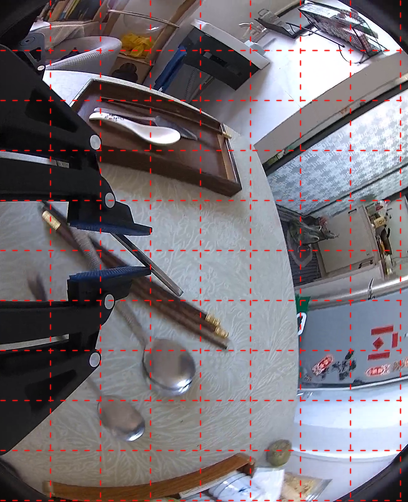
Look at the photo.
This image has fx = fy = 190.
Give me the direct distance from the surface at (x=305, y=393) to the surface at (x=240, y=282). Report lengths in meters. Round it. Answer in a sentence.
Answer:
They're about 0.82 m apart.
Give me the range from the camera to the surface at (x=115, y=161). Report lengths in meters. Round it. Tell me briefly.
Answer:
0.20 m or so.
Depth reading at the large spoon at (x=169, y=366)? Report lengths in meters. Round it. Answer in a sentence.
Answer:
I'd say 0.15 m.
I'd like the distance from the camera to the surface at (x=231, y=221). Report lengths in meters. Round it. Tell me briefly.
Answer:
Maybe 0.29 m.
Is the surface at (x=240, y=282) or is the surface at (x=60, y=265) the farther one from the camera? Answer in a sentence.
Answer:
The surface at (x=240, y=282) lies farther out.
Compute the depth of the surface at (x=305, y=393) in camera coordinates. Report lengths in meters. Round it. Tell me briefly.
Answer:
Looks like 0.59 m.
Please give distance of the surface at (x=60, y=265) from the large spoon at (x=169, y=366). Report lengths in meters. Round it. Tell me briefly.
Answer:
Somewhere around 0.14 m.
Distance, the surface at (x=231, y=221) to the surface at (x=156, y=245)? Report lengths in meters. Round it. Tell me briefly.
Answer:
~0.14 m
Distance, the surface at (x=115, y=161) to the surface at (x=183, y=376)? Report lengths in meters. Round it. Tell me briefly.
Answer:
Approximately 0.25 m.
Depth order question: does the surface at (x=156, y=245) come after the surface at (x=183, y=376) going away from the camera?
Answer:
yep
